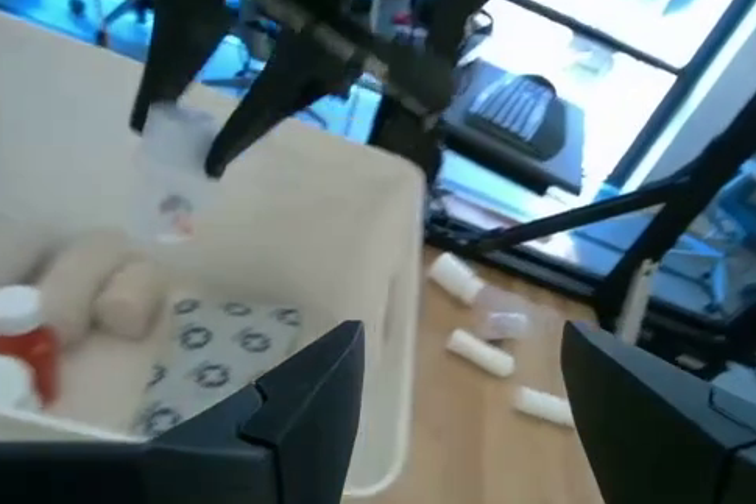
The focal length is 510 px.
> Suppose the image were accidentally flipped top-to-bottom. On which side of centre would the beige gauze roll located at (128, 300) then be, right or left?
Left
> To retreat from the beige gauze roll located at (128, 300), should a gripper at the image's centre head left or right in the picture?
Right
